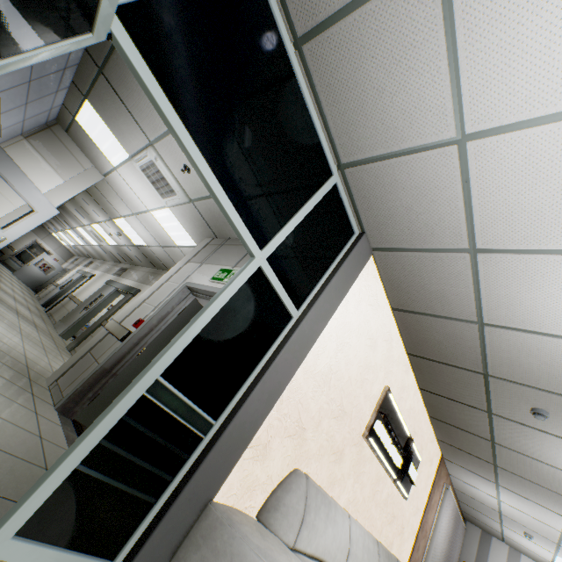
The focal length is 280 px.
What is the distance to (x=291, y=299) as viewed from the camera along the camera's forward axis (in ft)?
8.19

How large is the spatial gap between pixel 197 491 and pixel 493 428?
4.63 meters

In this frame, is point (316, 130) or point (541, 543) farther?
point (541, 543)

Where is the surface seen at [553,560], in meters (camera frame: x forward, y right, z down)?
(6.93, 6.72, 6.89)

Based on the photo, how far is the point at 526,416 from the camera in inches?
144

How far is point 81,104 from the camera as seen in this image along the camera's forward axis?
471 centimetres

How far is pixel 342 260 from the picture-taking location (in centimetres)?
288

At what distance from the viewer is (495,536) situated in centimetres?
835

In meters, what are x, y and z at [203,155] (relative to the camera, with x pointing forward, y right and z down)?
(1.79, -0.49, -0.80)

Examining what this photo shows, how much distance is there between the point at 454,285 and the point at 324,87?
88.0 inches

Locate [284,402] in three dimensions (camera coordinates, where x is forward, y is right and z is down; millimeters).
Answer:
(2445, 34, 1058)

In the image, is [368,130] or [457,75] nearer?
[457,75]

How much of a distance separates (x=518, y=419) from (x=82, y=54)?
762cm

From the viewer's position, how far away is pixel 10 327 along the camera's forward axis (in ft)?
16.9

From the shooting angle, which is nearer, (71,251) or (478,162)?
(478,162)

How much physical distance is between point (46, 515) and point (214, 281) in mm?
2744

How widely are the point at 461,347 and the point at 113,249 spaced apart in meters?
12.0

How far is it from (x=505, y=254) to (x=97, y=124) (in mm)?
6161

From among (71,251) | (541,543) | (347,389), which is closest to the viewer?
(347,389)

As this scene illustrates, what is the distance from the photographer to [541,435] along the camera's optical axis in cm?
375

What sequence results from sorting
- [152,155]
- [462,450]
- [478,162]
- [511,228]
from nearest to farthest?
[478,162], [511,228], [152,155], [462,450]

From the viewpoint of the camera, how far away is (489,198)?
213 centimetres

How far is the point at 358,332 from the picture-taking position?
3225mm
